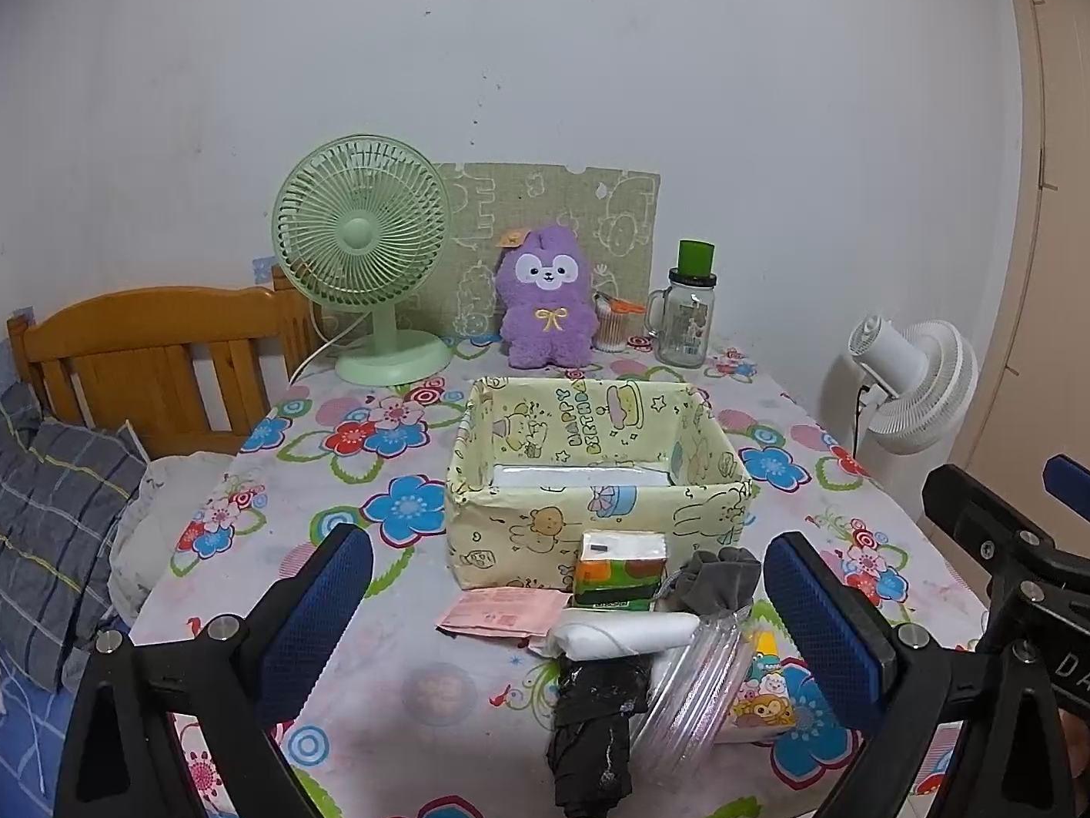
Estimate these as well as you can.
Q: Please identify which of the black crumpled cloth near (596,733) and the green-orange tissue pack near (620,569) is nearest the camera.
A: That's the black crumpled cloth.
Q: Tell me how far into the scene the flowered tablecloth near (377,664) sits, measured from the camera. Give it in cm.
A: 24.9 cm.
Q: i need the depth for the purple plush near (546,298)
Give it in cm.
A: Close to 65.0 cm.
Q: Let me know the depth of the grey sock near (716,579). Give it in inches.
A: About 10.5 in.
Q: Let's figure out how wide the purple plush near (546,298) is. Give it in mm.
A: Approximately 129 mm.
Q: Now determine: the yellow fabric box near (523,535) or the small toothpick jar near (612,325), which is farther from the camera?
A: The small toothpick jar is the more distant one.
